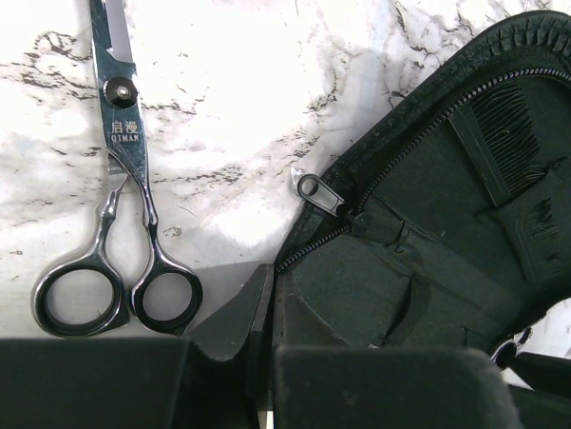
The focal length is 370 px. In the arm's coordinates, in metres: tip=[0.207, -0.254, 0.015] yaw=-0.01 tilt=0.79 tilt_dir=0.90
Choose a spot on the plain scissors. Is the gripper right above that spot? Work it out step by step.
Plain scissors: at (116, 70)
Spot straight below the gripper: (269, 277)
Gap right in the picture: about -0.049 m
Gap up in the picture: about 0.075 m
Picture right, in the arm's axes = (cos(yaw), sin(yaw)) = (cos(-0.01), sin(-0.01)) = (1.000, -0.010)
Picture up, in the arm's axes = (-sin(yaw), cos(yaw)) = (0.010, 1.000)
Move = gap right * picture right + gap up * picture up = -0.049 * (1.000, -0.010) + 0.075 * (0.010, 1.000) = (-0.048, 0.075) m
Target = tip + move = (0.207, -0.254) + (-0.048, 0.075) = (0.159, -0.179) m
Distance to move = sqrt((-0.048)^2 + 0.075^2) = 0.089 m
Lined up (within 0.02 m)? 0.089 >= 0.02, so no
